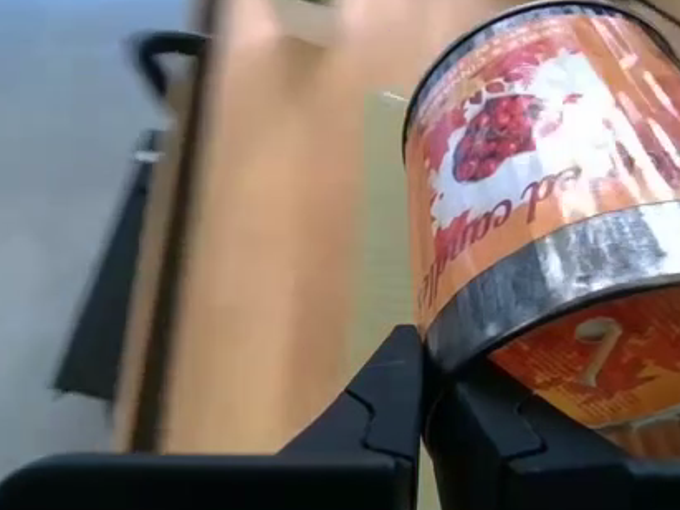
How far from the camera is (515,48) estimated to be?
115mm

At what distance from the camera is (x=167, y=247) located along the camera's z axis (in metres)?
0.48

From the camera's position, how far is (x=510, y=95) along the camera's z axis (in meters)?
0.11

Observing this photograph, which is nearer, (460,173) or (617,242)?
(617,242)

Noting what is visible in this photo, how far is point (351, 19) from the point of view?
0.57m

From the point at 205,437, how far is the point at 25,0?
1.83 metres

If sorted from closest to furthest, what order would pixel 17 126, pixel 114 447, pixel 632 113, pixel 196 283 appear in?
pixel 632 113, pixel 114 447, pixel 196 283, pixel 17 126

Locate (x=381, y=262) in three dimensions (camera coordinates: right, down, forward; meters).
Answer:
(0.037, 0.007, 0.478)

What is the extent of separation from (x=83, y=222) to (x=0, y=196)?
255 mm

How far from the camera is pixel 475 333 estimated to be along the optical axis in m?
0.08

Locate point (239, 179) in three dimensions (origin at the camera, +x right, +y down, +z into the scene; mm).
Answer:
(-95, -71, 512)

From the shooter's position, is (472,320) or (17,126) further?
(17,126)

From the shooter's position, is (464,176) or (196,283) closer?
(464,176)

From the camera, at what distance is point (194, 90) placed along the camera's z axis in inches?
21.18

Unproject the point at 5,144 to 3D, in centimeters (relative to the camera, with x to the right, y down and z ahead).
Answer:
(-94.5, -31.2, 155.8)

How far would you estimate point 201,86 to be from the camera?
0.54 metres

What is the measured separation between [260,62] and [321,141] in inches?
4.50

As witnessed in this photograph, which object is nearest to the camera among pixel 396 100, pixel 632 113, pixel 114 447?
pixel 632 113

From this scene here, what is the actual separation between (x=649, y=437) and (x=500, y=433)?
0.243ft

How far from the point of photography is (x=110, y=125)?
156.6cm

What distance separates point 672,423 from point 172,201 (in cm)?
45.3

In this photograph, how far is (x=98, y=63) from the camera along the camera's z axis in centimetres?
163.9

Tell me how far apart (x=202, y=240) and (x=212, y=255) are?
18mm
